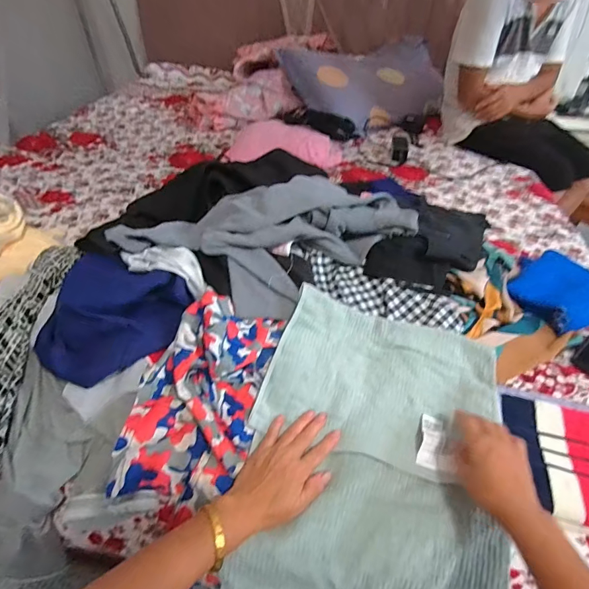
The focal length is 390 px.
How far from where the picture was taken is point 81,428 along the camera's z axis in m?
0.481

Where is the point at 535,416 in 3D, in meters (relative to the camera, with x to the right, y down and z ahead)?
(0.333, 0.170, 0.515)

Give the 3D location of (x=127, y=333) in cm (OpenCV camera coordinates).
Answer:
(-21.2, 5.0, 49.9)

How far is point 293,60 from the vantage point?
58.54 inches

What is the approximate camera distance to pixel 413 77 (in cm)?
154.3

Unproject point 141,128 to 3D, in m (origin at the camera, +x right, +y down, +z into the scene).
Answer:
(-0.552, -0.598, 1.439)

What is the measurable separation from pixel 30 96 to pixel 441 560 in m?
1.816

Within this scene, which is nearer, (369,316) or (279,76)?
(369,316)

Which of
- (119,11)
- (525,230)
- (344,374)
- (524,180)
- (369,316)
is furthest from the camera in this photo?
(119,11)

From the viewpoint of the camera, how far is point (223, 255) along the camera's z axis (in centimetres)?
60.1

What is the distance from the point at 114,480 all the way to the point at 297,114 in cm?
124.7

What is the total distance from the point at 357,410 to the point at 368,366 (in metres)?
0.075

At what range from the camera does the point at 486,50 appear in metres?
1.191

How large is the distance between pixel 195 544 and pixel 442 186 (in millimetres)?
1105

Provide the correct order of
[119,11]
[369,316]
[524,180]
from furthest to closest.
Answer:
1. [119,11]
2. [524,180]
3. [369,316]

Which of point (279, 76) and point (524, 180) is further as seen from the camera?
point (279, 76)

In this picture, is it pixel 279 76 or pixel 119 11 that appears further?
pixel 119 11

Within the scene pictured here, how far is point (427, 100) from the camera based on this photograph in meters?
1.540

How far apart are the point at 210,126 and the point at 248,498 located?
4.393 ft

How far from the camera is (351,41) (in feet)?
5.560

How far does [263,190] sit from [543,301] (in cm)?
53.8

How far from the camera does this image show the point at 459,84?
4.180 ft

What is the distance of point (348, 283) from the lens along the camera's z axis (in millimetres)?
681
